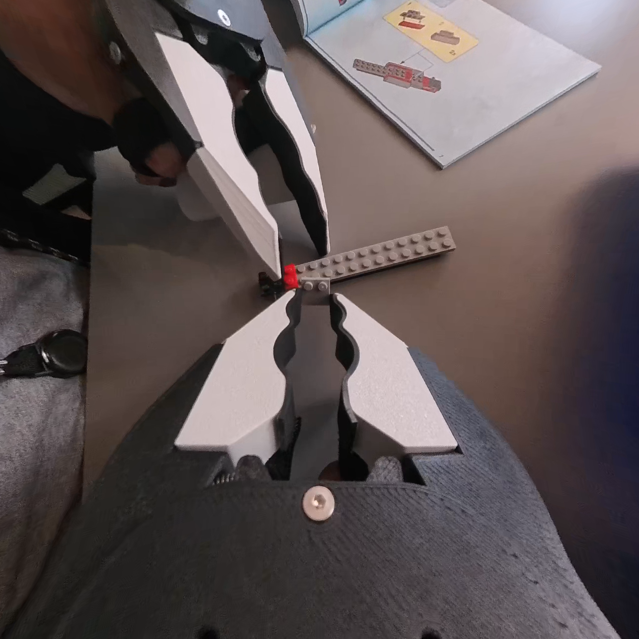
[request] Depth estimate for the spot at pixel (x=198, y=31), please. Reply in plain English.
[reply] Looking through the camera, the spot at pixel (x=198, y=31) is about 4.5 inches away.
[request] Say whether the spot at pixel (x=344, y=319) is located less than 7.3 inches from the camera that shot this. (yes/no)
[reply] yes
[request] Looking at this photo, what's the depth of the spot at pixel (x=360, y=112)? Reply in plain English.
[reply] The camera sees the spot at pixel (x=360, y=112) at a depth of 8.3 inches.
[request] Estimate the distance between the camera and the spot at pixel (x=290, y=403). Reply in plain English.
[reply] Along the camera's viewing axis, the spot at pixel (x=290, y=403) is 3.0 inches out.
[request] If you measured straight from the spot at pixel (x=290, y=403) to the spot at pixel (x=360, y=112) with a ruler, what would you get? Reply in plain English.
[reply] Between the spot at pixel (x=290, y=403) and the spot at pixel (x=360, y=112), the distance is 9.2 inches.
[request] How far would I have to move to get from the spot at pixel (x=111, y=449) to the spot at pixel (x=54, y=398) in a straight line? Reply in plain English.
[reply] The spot at pixel (x=54, y=398) lies at a distance from the spot at pixel (x=111, y=449) of about 1.9 inches.
